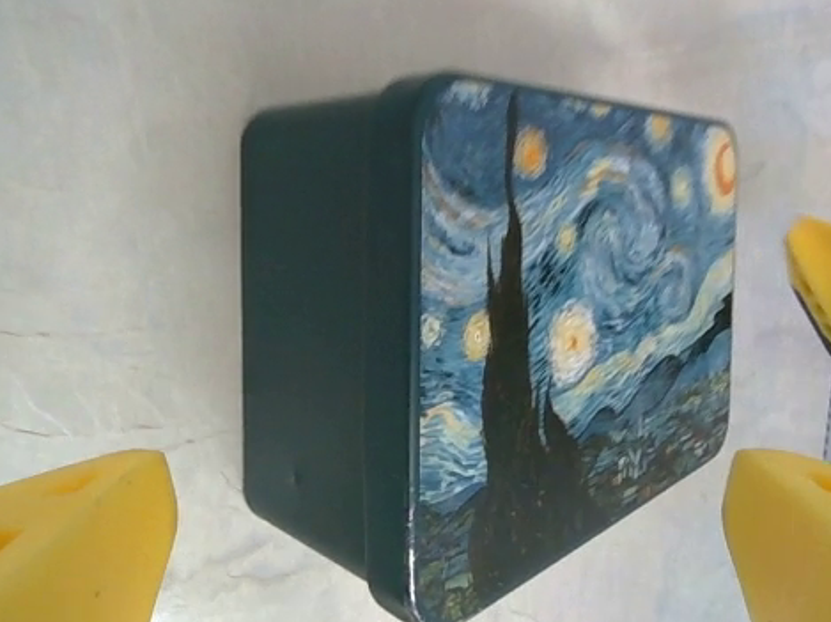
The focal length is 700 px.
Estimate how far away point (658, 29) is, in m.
0.376
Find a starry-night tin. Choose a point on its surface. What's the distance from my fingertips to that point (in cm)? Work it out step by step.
Where the fingertips would meet: pixel (449, 488), depth ≈ 9.3 cm
Starry-night tin: pixel (486, 266), depth ≈ 16.3 cm
Ahead = object depth − fingertip depth = 16.3 − 9.3 = 7.0 cm
Right of the fingertips ≈ 0.9 cm
Down from the fingertips ≈ -2.6 cm
Total distance = √(ahead² + right² + down²) = √(7.0² + 0.9² + (-2.6)²) = 7.5 cm
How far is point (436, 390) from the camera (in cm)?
15.3
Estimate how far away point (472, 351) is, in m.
0.161
